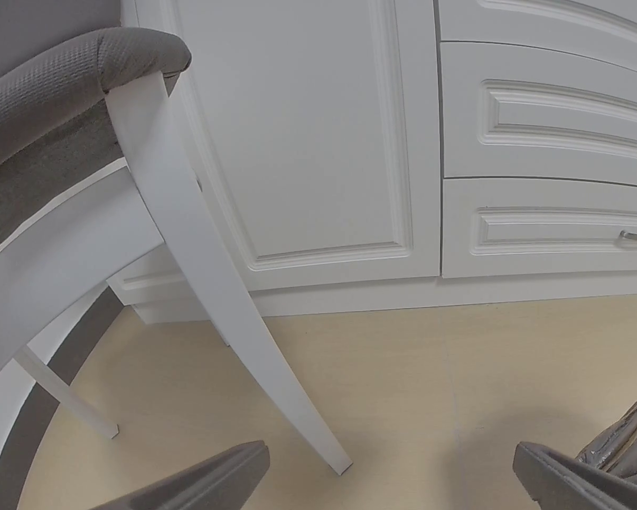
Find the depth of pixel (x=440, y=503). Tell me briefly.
Roughly 21.7 cm.
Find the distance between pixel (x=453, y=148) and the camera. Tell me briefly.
Estimated at 34.1 cm.
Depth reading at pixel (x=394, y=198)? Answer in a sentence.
It's 40.3 cm away.
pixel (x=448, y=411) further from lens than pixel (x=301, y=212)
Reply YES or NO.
NO
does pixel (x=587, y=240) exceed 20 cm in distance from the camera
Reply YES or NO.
YES
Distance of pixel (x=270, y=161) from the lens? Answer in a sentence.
I'd say 41.7 cm.
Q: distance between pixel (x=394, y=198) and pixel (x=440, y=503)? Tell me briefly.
~42.5 cm
